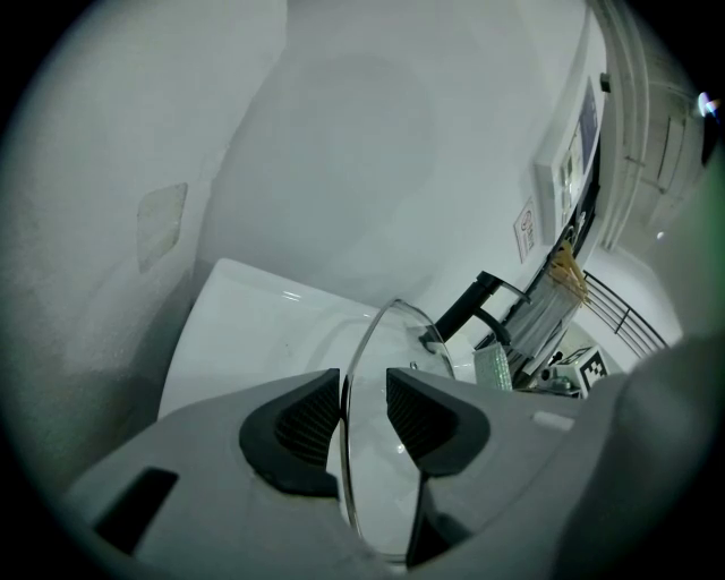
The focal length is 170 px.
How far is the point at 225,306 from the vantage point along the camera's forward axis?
130 millimetres

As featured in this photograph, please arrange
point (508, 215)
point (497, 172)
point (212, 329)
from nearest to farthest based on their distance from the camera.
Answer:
point (212, 329)
point (497, 172)
point (508, 215)

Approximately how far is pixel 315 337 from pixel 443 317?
23.3 centimetres

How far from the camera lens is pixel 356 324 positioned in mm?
241

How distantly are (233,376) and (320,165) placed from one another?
0.733 feet

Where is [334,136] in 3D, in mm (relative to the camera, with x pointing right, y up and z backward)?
(-32, 171, -154)

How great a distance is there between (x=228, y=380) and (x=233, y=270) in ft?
0.366

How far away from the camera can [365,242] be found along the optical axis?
0.247 meters

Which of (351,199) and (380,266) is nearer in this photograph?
(351,199)

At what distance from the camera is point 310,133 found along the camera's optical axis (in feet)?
0.471

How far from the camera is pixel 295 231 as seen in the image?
0.201 metres

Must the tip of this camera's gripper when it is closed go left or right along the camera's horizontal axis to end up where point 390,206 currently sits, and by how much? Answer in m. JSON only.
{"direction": "right", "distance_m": 0.031}

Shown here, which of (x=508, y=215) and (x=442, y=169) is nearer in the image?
(x=442, y=169)

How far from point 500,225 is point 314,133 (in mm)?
446

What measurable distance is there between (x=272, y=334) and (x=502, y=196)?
50.2 centimetres

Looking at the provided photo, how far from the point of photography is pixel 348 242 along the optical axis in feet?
0.779

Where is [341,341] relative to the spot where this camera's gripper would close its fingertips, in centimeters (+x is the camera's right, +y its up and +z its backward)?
(-3.5, -1.3, -9.6)

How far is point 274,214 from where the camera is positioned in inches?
7.11

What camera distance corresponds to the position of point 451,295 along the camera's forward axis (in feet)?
1.312

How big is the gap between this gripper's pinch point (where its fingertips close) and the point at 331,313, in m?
0.123

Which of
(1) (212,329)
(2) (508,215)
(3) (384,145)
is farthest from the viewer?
(2) (508,215)

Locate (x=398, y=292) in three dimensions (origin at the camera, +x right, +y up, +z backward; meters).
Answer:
(0.068, -0.009, -0.327)

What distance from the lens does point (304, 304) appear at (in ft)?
0.653

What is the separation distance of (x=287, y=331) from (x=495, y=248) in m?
0.507

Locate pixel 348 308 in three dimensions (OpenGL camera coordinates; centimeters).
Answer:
(-2.2, -3.0, -24.8)

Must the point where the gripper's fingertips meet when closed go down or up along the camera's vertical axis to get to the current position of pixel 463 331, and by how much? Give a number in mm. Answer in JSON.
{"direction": "down", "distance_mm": 100}
